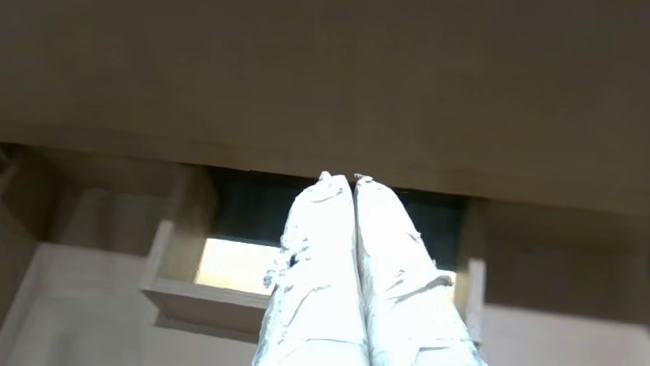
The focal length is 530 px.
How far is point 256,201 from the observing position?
0.846 meters

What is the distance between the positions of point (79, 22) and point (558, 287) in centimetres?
64.1

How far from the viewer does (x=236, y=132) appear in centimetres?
56.9

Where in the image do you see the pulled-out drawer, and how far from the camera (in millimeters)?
[104, 356], 692 millimeters

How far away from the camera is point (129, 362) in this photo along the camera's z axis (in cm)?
68.6

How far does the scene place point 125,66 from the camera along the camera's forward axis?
20.16 inches

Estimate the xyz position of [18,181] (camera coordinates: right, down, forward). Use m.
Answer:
(-0.425, -0.002, 0.731)

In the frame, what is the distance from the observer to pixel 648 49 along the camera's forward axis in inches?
15.99

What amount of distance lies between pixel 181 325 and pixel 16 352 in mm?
231

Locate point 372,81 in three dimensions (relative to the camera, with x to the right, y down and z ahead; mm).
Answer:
(40, -87, 478)

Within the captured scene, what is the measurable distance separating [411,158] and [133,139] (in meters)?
0.318

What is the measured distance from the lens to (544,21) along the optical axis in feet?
1.316

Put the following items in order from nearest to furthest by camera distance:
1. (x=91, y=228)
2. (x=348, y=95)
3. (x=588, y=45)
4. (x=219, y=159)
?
(x=588, y=45), (x=348, y=95), (x=219, y=159), (x=91, y=228)

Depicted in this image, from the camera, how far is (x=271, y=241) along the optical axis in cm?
80.9

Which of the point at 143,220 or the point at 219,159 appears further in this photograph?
the point at 143,220

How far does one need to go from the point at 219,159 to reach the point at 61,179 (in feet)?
1.121

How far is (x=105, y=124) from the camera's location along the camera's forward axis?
0.596 m

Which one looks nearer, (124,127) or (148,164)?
(124,127)
